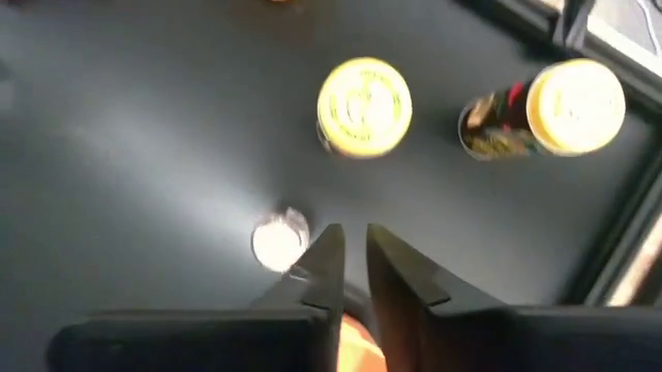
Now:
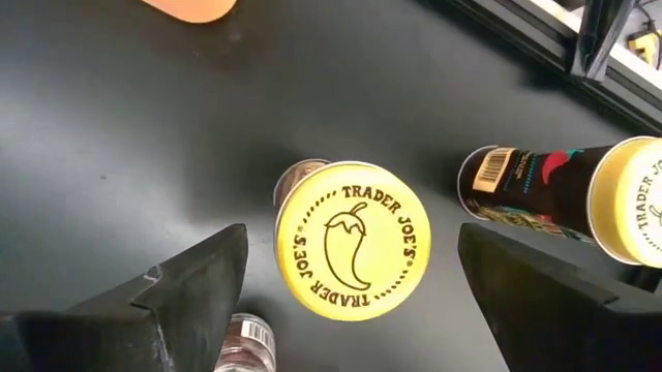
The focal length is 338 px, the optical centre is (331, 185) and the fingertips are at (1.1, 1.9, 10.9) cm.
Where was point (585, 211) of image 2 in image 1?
[526, 112]
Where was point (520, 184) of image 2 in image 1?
[495, 111]
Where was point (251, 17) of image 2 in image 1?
out of view
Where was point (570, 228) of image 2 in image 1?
[519, 128]
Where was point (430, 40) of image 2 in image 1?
[444, 23]
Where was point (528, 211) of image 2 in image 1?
[498, 126]
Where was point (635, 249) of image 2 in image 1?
[551, 132]
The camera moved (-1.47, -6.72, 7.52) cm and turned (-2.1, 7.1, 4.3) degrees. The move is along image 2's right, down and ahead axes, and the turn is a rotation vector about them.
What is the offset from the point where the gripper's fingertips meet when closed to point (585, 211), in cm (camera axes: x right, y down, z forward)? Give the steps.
Match in image 1: (526, 112)
Lens distortion: small
Corrected for the turn = (526, 112) rotated by (2.1, -7.1, -4.3) degrees = (469, 91)
Parallax in y = 91 - 211 = -120 px
Pixels from centre = 91 - 185 = -94 px
Depth = (focal length * move down - pixels from centre * move ahead) / parallax = (338 * (-6.72) - (-94) * 7.52) / (-120) = (-2271.36 - (-706.88)) / (-120) = -1564.48 / (-120) = 13.0 cm
Right of the camera = (x - centre x) * depth / focal length = (585 - 331) * 13.0 / 338 = 9.8 cm
Down from the camera = (y - centre y) * depth / focal length = (211 - 185) * 13.0 / 338 = 1.0 cm
Offset = (right, down, depth) - fingertips = (9.8, 1.0, 13.0) - (1.1, 1.9, 10.9) = (8.7, -0.9, 2.1) cm
If I closed now, would that point be between the fingertips? no
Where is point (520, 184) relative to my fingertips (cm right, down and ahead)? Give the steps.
Match in image 1: (495, 111)
Lens distortion: small
Corrected for the turn = (495, 111) rotated by (2.1, -7.1, -4.3) degrees = (441, 92)
Parallax in y = 92 - 184 = -92 px
Pixels from centre = 92 - 185 = -93 px
Depth = (focal length * move down - pixels from centre * move ahead) / parallax = (338 * (-6.72) - (-93) * 7.52) / (-92) = (-2271.36 - (-699.36)) / (-92) = -1572 / (-92) = 17.1 cm
Right of the camera = (x - centre x) * depth / focal length = (520 - 331) * 17.1 / 338 = 9.6 cm
Down from the camera = (y - centre y) * depth / focal length = (184 - 185) * 17.1 / 338 = -0.1 cm
Offset = (right, down, depth) - fingertips = (9.6, -0.1, 17.1) - (1.1, 1.9, 10.9) = (8.5, -2.0, 6.2) cm
If I closed now, would that point be between the fingertips? no
